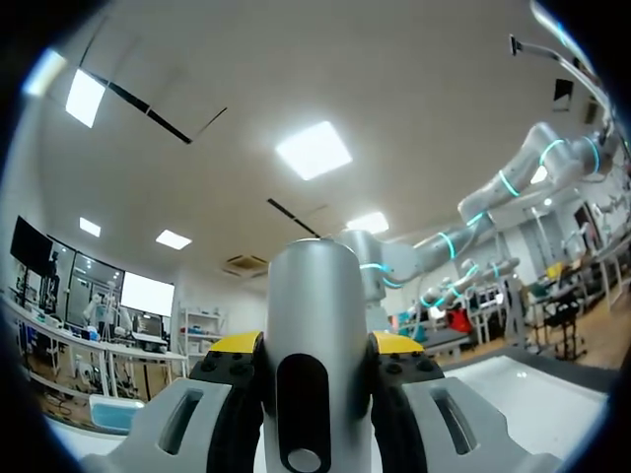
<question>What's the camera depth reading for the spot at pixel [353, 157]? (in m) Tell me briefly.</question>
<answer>It's about 2.13 m away.</answer>
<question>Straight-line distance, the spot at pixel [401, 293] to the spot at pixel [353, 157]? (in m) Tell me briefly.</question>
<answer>approx 3.91 m</answer>
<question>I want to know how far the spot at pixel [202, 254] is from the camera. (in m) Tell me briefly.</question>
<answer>3.80 m or so.</answer>
